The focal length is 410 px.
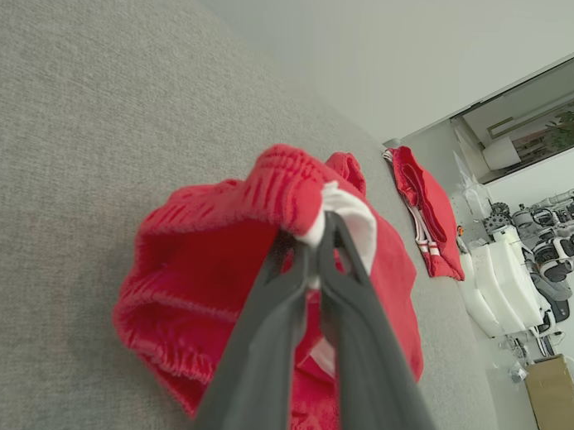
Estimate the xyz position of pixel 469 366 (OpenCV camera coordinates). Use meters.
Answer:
(0.243, 0.202, 0.531)

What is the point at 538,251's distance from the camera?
2546mm

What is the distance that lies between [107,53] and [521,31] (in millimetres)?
956

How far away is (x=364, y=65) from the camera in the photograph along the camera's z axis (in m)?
0.887

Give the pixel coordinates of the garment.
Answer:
[201,274]

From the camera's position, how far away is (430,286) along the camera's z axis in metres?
0.508

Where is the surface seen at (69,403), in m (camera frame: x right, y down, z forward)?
(-0.076, 0.067, 0.144)

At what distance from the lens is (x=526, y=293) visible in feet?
6.458

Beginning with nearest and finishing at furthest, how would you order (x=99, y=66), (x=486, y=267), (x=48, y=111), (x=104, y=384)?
(x=104, y=384), (x=48, y=111), (x=99, y=66), (x=486, y=267)

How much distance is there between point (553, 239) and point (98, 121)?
2918 mm

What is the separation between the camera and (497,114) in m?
4.223

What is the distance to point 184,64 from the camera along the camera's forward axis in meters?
0.271

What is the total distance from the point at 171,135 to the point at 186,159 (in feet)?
0.052

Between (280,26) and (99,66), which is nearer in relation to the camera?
(99,66)

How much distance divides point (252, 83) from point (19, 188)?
0.225 m

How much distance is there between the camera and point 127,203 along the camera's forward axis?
191mm

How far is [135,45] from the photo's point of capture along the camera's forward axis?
238 millimetres

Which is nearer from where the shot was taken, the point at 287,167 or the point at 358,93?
the point at 287,167
